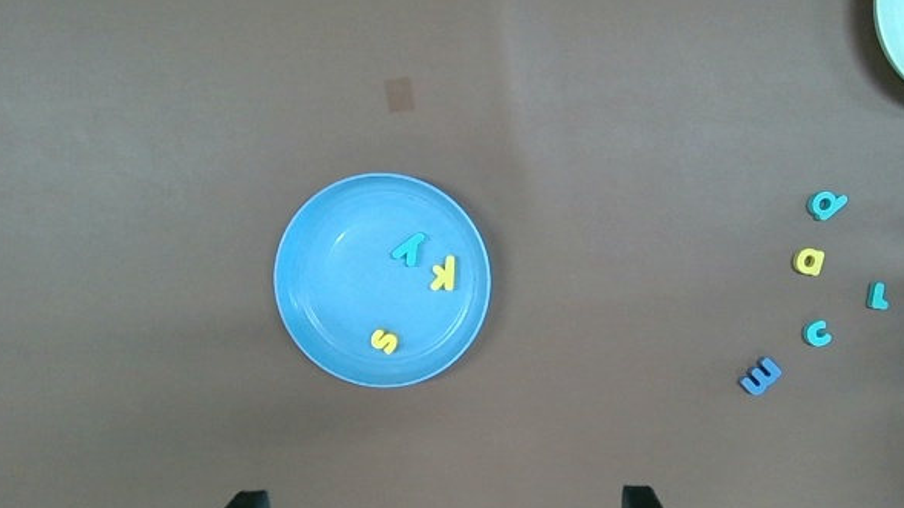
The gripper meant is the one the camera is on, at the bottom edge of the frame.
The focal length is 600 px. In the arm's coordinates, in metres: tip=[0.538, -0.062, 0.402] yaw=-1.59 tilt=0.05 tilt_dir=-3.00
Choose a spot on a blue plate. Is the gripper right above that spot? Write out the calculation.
Blue plate: pixel (336, 292)
Going straight down, the gripper lands at: (472, 285)
Offset right in the picture ≈ -0.129 m
Offset up in the picture ≈ -0.004 m
Picture right, in the arm's axes = (cos(yaw), sin(yaw)) = (cos(-1.59), sin(-1.59)) = (-0.019, -1.000)
Picture up, in the arm's axes = (-sin(yaw), cos(yaw)) = (1.000, -0.019)
Move = offset right × picture right + offset up × picture up = -0.129 × (-0.019, -1.000) + (-0.004) × (1.000, -0.019) = (-0.002, 0.129) m
Target = tip + move = (0.538, -0.062) + (-0.002, 0.129) = (0.536, 0.067) m
Length of the move = √((-0.002)² + 0.129²) = 0.129 m
Lined up (within 0.02 m)? 0.129 ≥ 0.02, so no
